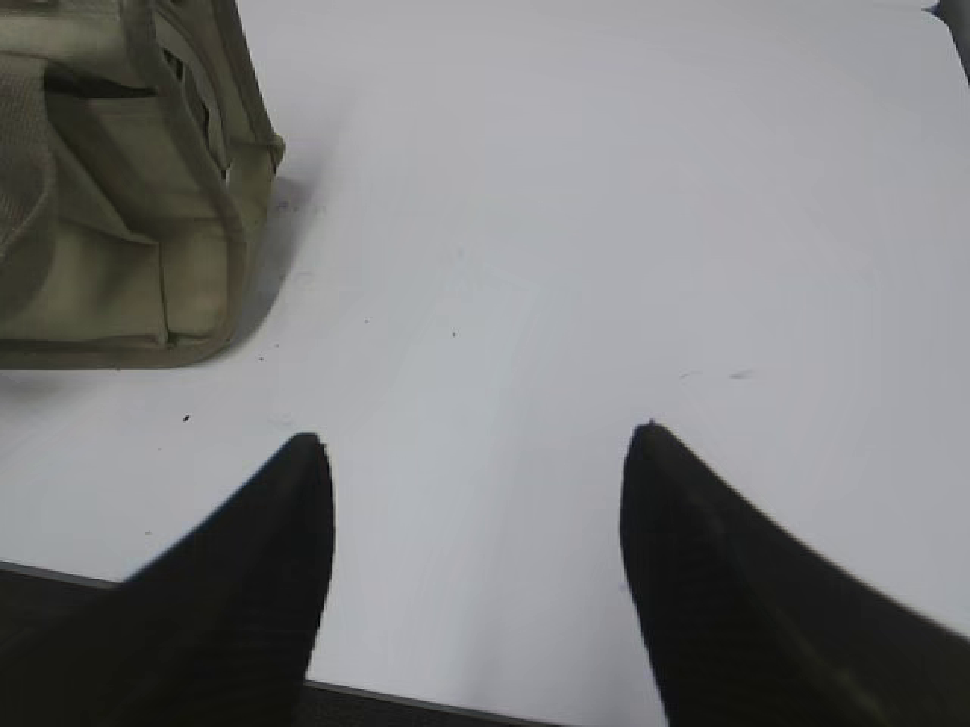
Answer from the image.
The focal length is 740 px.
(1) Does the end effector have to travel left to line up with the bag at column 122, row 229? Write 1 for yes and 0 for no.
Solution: 1
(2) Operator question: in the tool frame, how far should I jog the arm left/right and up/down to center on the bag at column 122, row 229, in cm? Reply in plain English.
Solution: Move 15.7 cm left and 2.2 cm down.
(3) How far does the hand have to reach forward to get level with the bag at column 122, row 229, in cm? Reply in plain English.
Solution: Estimated 23.0 cm.
